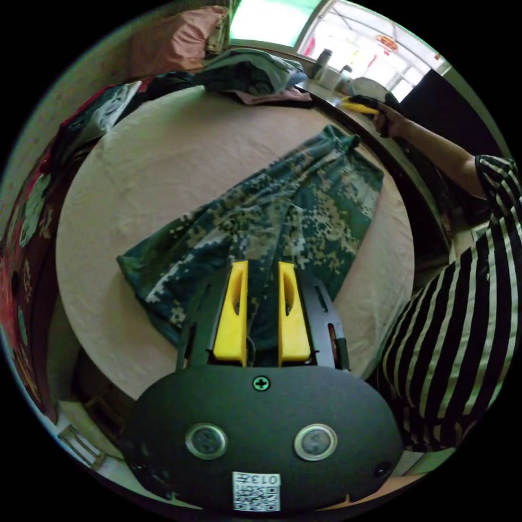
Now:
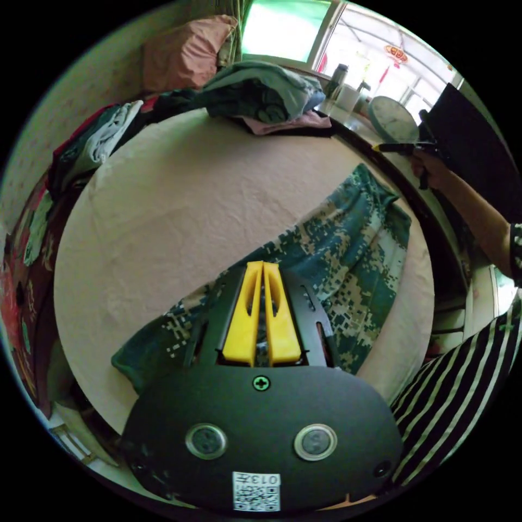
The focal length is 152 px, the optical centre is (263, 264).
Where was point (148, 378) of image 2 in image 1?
[153, 275]
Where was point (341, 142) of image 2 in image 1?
[319, 112]
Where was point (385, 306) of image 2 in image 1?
[362, 226]
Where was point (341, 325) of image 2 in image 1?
[324, 231]
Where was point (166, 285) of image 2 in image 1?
[177, 198]
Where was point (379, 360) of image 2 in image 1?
[366, 275]
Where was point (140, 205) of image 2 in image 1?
[151, 151]
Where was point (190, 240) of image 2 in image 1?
[197, 169]
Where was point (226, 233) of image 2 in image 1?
[226, 164]
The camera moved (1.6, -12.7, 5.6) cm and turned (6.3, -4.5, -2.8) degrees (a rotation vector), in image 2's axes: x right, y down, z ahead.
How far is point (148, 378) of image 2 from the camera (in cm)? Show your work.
In image 1: (153, 275)
Lens distortion: too large to triangulate
Depth by eye ≈ 13.6 cm
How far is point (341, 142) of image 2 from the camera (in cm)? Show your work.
In image 1: (319, 112)
Lens distortion: too large to triangulate
Depth by eye ≈ 42.8 cm
